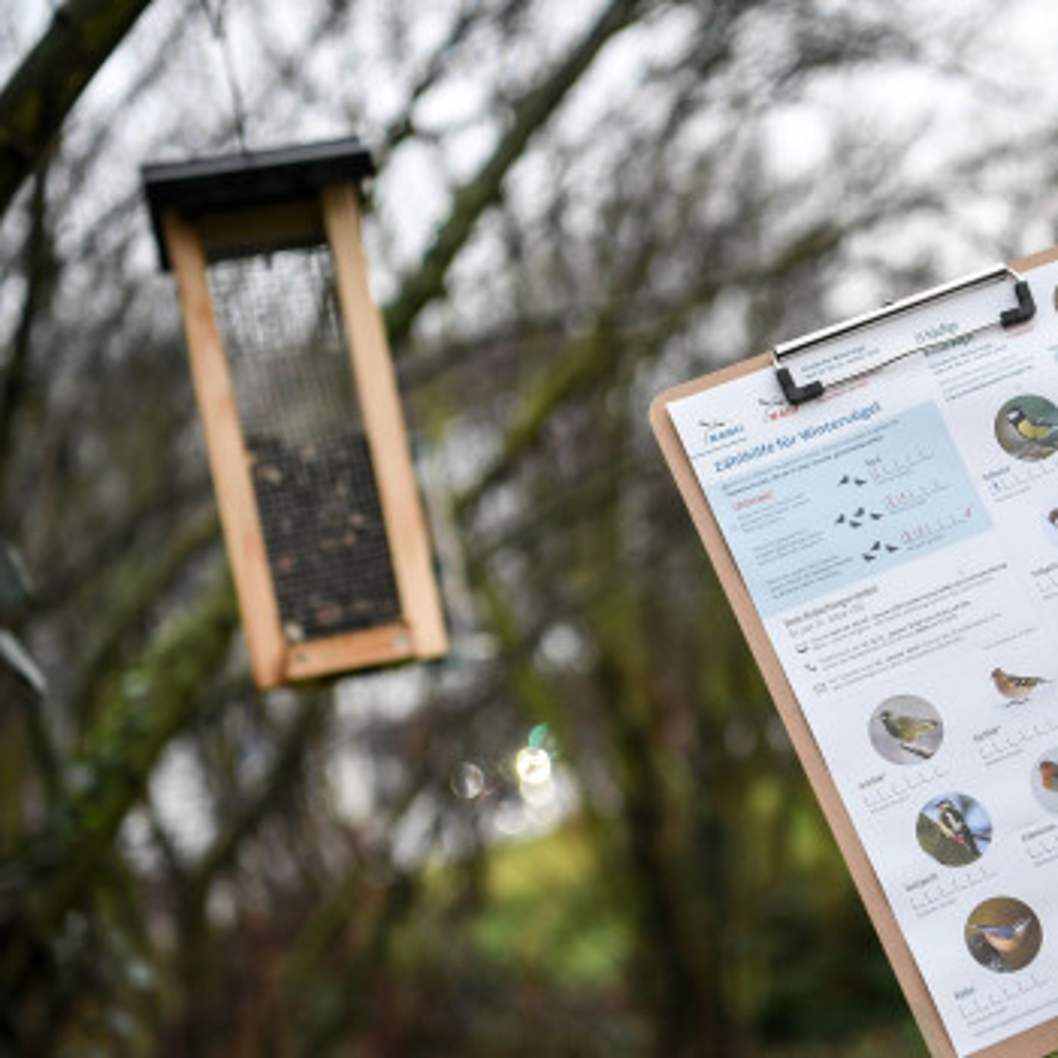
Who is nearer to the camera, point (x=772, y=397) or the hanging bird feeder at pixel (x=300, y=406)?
Point (x=772, y=397)

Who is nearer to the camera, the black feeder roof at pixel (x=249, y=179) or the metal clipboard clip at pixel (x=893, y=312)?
The metal clipboard clip

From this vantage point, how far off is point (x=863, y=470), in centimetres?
117.2 cm

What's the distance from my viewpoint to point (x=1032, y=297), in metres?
1.204 m

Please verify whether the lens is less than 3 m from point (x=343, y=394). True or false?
True

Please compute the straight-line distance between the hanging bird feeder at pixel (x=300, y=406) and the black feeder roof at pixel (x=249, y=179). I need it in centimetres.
13.9 cm

